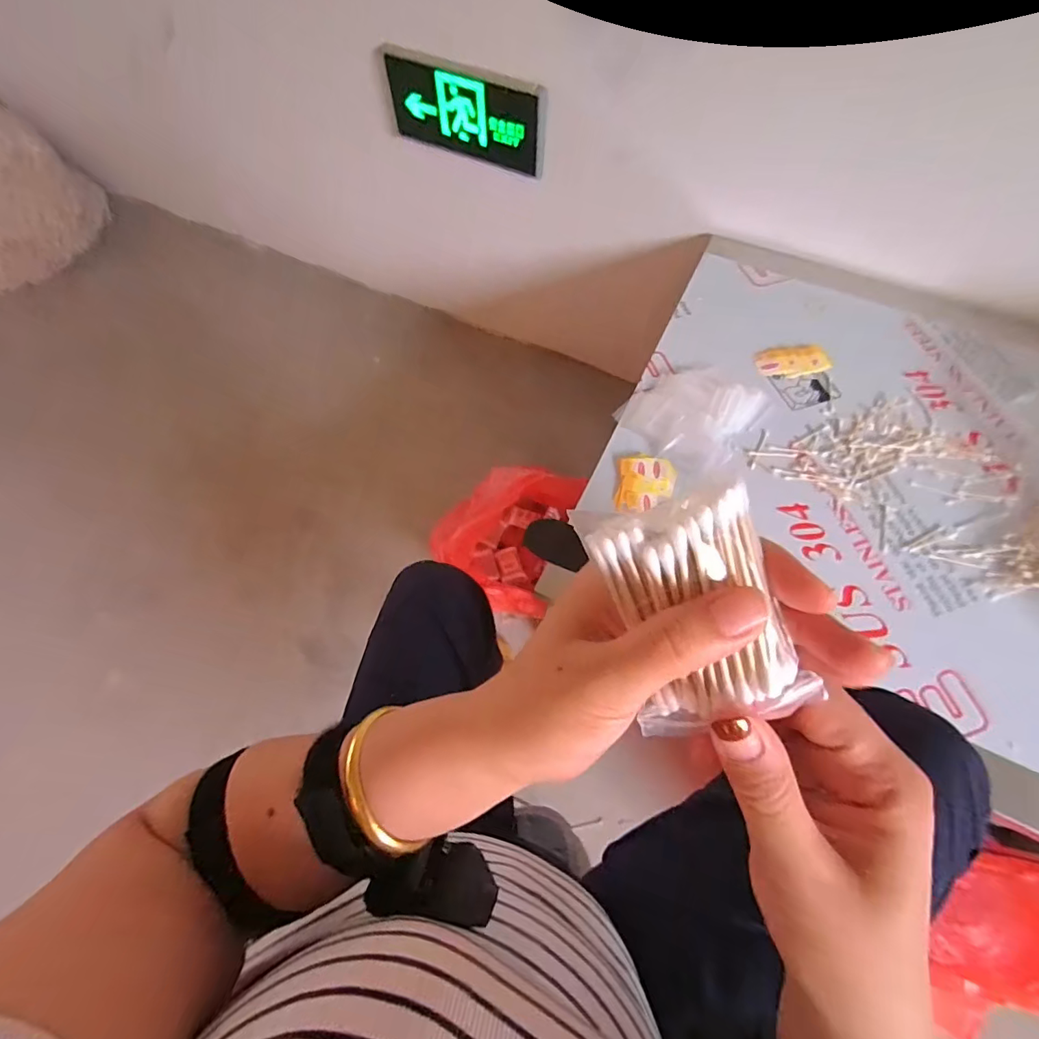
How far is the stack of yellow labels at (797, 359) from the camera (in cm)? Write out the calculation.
Opposite edges: (754, 364), (830, 360)
Actual size: about 12.4 cm
Size in pixels = sqrt((830 - 754)^2 + (364 - 360)^2) = 76 px
Focal length: about 490 px
Depth = focal length * actual size / size in pixels = 490 * 12.4 / 76 = 79.9 cm
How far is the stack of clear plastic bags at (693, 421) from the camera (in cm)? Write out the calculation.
Opposite edges: (629, 399), (741, 452)
Actual size: about 19.1 cm
Size in pixels = sqrt((741 - 629)^2 + (452 - 399)^2) = 124 px
Depth = focal length * actual size / size in pixels = 490 * 19.1 / 124 = 75.5 cm
